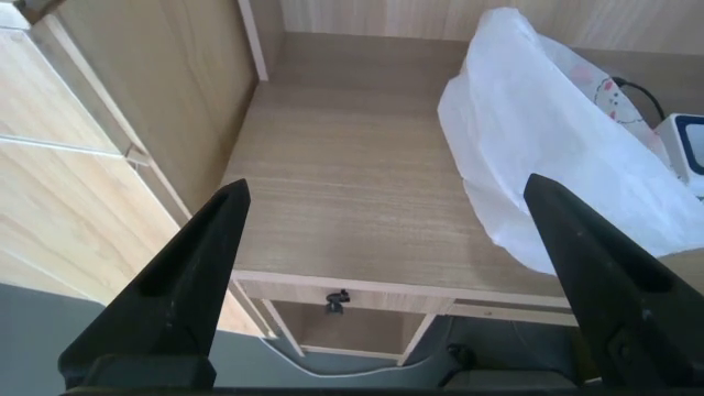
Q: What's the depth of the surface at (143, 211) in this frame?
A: Approximately 419 mm.
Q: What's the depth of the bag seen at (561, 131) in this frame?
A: Approximately 324 mm.
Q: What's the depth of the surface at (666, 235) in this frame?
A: Approximately 292 mm.
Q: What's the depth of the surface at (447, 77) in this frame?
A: Approximately 566 mm.
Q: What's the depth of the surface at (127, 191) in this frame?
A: Approximately 388 mm.
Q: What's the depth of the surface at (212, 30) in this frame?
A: Approximately 424 mm.
